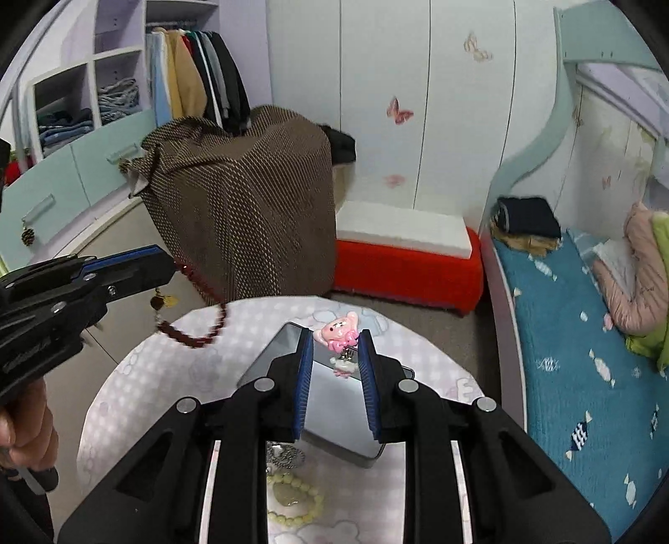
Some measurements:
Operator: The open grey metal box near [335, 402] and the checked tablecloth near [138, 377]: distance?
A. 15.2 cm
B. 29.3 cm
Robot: B
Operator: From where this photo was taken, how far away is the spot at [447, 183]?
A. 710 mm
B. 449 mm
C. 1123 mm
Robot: C
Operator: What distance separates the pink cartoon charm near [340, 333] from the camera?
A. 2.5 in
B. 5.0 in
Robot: B
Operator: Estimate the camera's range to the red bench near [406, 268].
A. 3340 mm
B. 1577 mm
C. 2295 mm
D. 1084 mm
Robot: D
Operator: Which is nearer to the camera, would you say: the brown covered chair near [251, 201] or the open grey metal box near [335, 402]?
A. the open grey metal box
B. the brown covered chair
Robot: A
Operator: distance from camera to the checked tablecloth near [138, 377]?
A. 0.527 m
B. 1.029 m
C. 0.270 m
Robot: C
